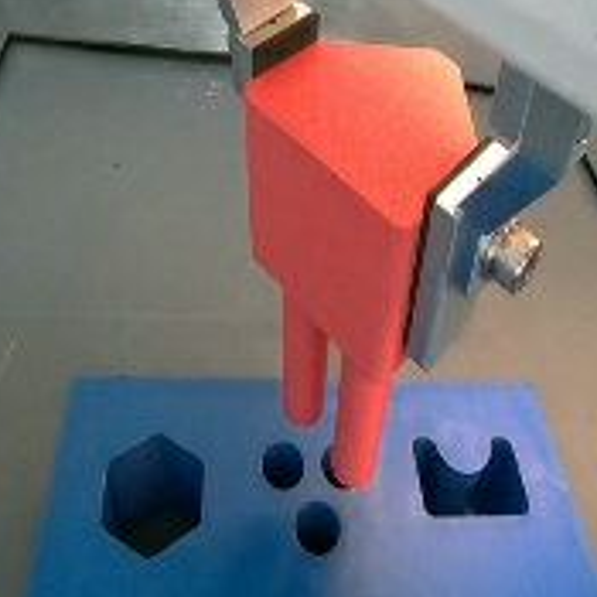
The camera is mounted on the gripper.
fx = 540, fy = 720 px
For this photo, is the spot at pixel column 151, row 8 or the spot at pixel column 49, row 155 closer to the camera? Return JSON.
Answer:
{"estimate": "spot at pixel column 49, row 155"}
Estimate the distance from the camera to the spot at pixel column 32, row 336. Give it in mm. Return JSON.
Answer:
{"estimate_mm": 318}
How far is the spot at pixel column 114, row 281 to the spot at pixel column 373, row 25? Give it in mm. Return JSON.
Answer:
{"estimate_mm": 327}
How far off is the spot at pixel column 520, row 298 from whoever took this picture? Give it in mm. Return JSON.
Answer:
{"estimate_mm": 387}
